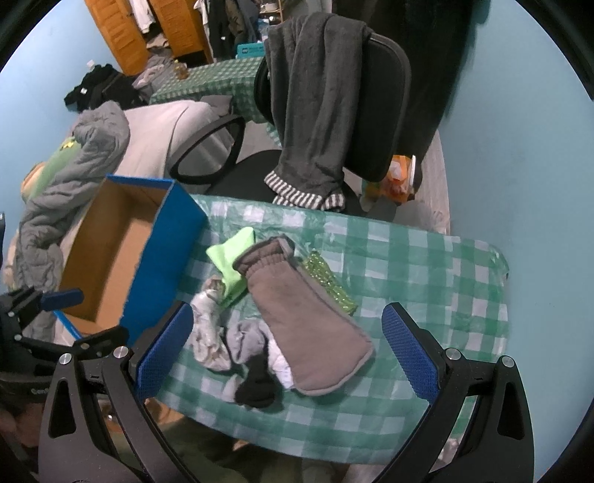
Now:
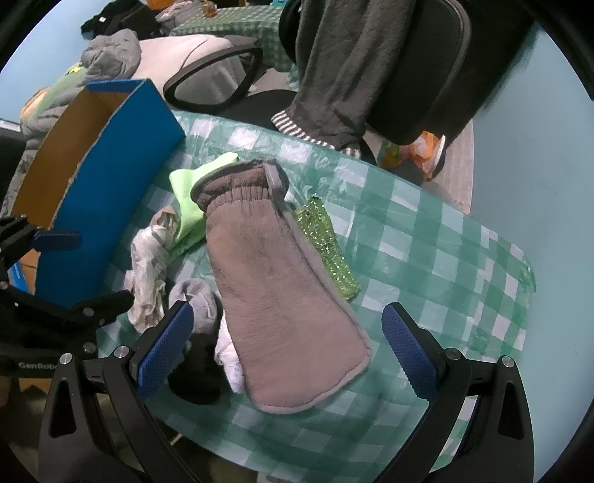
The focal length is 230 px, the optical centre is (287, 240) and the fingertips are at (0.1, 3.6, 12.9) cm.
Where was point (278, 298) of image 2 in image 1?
[304, 319]
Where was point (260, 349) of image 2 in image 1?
[299, 352]
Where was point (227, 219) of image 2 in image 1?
[263, 278]
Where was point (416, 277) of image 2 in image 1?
[397, 288]
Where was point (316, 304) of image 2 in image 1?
[330, 319]
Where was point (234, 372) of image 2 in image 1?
[284, 375]
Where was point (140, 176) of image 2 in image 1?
[181, 253]
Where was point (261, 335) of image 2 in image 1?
[297, 344]
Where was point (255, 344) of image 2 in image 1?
[294, 350]
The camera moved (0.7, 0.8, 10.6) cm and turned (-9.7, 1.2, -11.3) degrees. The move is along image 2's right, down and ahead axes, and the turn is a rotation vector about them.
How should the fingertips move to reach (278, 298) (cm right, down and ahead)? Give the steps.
In image 1: (304, 319)
Lens distortion: too large to triangulate
Depth: about 16.0 cm
Right of the camera: about -0.7 cm
Down from the camera: about 4.2 cm
Offset = (right, down, depth) - fingertips = (-0.7, 4.2, 16.0) - (0.1, 3.6, 12.9) = (-0.8, 0.6, 3.1) cm
Between the fingers? no
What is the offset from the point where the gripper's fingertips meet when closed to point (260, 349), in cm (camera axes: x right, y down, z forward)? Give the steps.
In image 1: (299, 352)
Lens distortion: too large to triangulate
Depth: about 14.4 cm
Right of the camera: about -1.9 cm
Down from the camera: about 7.5 cm
Offset = (right, down, depth) - fingertips = (-1.9, 7.5, 14.4) - (0.1, 3.6, 12.9) = (-2.0, 3.9, 1.5) cm
Between the fingers? no
